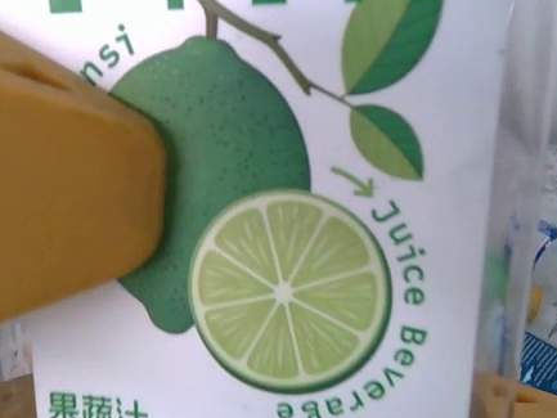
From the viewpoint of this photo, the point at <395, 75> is 2.0 in away.
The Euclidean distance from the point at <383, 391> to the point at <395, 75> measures 1.3 in.
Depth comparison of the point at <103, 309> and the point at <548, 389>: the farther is the point at <548, 389>.
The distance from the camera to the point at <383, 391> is 2.2 in.
